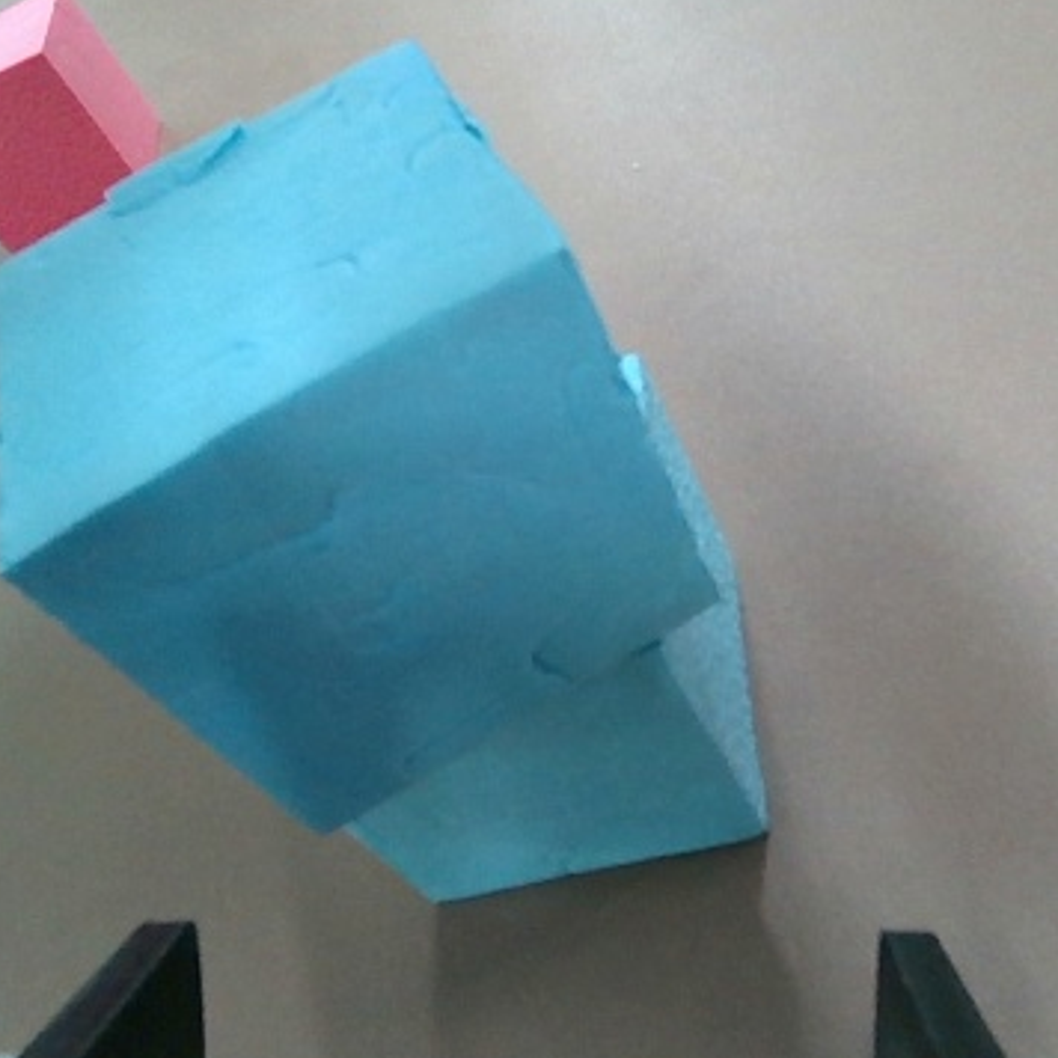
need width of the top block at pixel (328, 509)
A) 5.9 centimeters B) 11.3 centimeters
A) 5.9 centimeters

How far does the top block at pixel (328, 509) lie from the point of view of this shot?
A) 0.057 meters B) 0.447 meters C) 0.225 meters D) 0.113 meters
D) 0.113 meters

